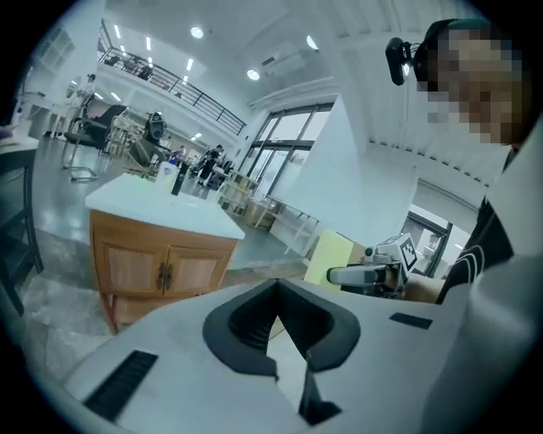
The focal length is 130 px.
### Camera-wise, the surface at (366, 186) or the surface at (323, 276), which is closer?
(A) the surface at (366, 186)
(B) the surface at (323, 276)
(B) the surface at (323, 276)

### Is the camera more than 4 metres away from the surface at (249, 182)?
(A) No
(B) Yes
(A) No

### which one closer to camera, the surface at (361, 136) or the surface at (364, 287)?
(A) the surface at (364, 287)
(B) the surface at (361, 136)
(A) the surface at (364, 287)

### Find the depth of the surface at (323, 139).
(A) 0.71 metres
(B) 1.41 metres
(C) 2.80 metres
(C) 2.80 metres

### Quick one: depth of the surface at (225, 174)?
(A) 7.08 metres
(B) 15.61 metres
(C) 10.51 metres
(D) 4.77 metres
(D) 4.77 metres

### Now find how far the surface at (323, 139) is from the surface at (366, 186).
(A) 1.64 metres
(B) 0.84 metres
(A) 1.64 metres

